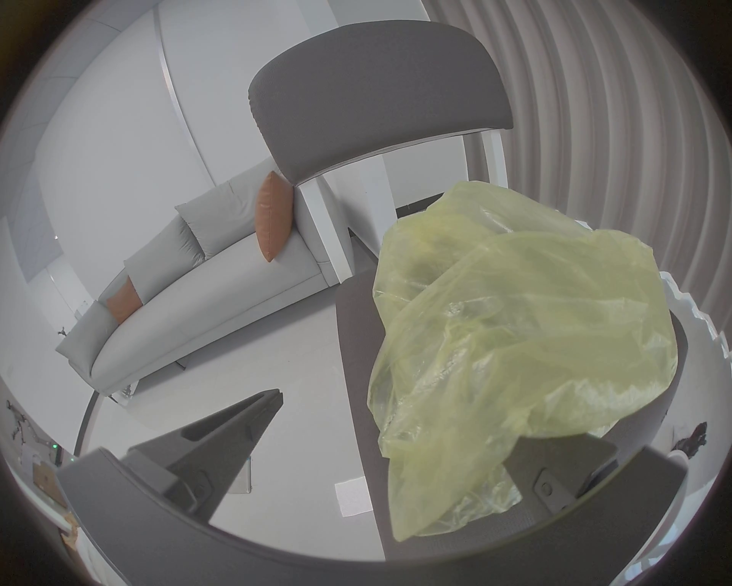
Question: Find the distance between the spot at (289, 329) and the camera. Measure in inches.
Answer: It's roughly 38 inches from the lens.

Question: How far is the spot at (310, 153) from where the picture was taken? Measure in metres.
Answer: That's 0.23 metres.

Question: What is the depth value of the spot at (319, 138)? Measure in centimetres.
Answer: That's 22 centimetres.

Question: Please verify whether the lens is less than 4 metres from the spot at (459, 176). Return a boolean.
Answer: true

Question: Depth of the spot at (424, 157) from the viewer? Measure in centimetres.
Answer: Roughly 142 centimetres.

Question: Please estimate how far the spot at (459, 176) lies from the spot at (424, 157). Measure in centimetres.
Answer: Somewhere around 43 centimetres.

